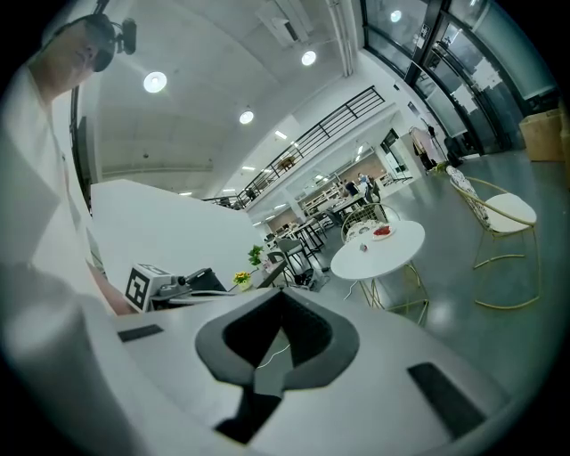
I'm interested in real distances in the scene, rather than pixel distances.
(1) Point (332,119) from point (183,176), distance? Roughly is fine.
Solution: Around 6.5 m, point to point.
(2) Estimate the distance between the camera and point (207,169). Roughly is fine.
Solution: That's 5.5 m.
(3) distance from point (278,199) to point (259,190)? Roughly is fine.
Solution: 1.2 m
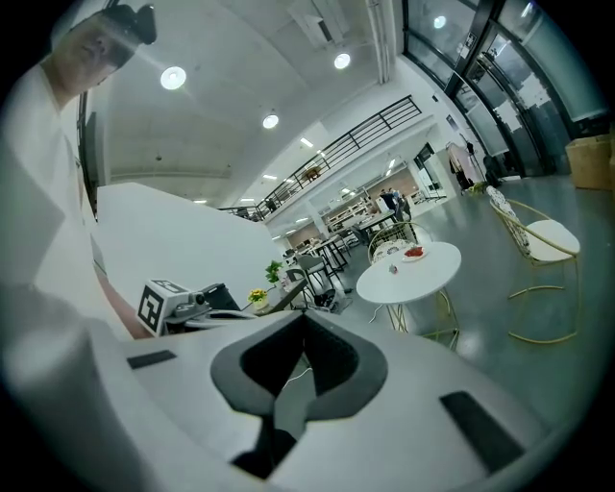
(4) Point (209,230) from point (226,321), distance? Roughly is fine.
Solution: Around 3.3 m, point to point.
(5) Estimate the distance between the camera and point (334,209). Roughly is fine.
Solution: That's 5.4 m.
(6) distance from point (264,153) to point (425,274)? Roughly is fine.
Solution: 6.2 m
